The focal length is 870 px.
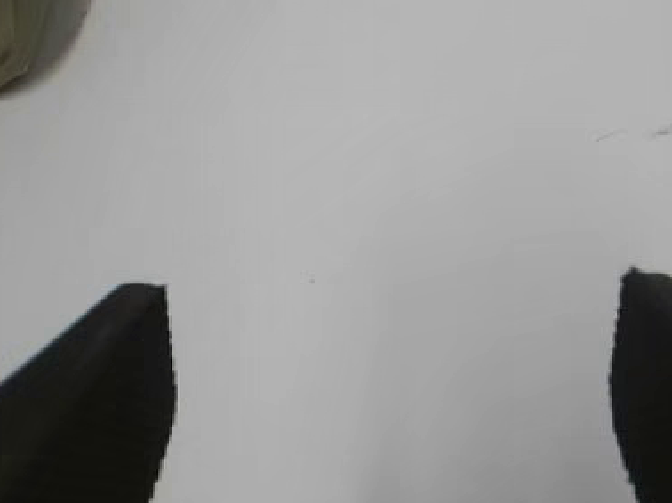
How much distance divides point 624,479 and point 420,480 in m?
0.07

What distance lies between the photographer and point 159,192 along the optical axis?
15.73 inches

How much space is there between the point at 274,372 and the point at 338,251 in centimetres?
5.7

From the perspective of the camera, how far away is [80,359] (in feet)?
0.32

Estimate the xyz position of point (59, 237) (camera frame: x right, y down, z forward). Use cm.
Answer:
(-12.0, -0.7, 39.5)

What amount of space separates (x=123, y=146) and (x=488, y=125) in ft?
0.56

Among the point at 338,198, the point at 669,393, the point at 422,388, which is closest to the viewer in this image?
the point at 669,393

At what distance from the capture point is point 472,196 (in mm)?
379

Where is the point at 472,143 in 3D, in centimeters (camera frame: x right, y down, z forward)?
(6.2, -4.9, 39.2)

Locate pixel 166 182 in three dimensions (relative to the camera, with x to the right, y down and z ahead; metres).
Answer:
(-0.077, -0.032, 0.402)

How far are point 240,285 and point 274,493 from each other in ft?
0.28

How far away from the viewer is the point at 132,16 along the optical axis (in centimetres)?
45.2

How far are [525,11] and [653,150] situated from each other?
0.328 feet

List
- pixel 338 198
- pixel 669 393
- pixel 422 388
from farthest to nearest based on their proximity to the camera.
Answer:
pixel 338 198, pixel 422 388, pixel 669 393

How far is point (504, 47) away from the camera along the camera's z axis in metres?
0.42

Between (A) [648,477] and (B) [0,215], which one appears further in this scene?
(B) [0,215]

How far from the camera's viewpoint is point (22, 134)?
1.392 ft

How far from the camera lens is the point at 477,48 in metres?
0.42

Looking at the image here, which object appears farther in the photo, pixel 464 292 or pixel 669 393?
pixel 464 292

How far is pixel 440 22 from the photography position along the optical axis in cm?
42.8

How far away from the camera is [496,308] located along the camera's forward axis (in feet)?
1.16

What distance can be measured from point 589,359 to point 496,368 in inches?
1.42

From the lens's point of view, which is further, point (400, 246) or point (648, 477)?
point (400, 246)
